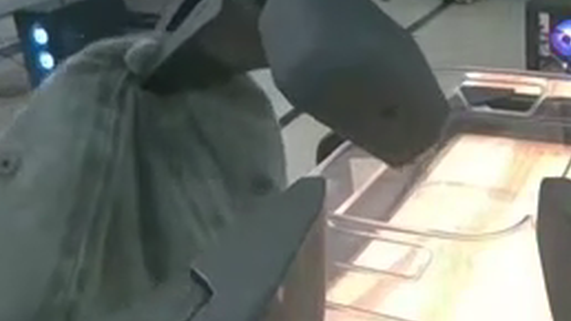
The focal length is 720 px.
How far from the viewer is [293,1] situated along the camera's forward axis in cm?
20.1

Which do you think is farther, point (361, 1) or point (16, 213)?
point (16, 213)

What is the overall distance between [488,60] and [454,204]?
2.944 metres

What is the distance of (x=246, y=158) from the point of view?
0.947 ft

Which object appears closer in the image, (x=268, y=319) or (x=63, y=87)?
(x=268, y=319)

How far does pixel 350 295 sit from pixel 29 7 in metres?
3.210

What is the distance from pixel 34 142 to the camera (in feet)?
0.872

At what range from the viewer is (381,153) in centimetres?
21.6

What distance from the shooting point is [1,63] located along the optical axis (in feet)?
12.398

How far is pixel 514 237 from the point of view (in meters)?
0.543

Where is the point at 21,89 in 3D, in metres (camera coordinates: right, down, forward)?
(-1.313, -0.365, 3.752)

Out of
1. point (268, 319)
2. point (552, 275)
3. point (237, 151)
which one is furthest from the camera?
point (237, 151)

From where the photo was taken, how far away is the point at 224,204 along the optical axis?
0.927 feet

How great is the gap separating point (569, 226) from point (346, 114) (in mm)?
114

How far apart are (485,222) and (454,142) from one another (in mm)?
154

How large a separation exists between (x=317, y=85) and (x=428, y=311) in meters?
0.331

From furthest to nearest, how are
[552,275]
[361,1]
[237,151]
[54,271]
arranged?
[237,151] → [54,271] → [361,1] → [552,275]

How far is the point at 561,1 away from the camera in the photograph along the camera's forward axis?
2422 mm

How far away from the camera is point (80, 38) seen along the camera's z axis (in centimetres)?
350.5

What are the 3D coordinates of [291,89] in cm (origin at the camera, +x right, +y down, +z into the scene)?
(0.2, -1.9, 19.2)

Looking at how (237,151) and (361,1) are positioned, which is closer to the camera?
(361,1)

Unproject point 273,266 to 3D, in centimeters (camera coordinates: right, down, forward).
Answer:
(-0.1, 1.1, 7.7)
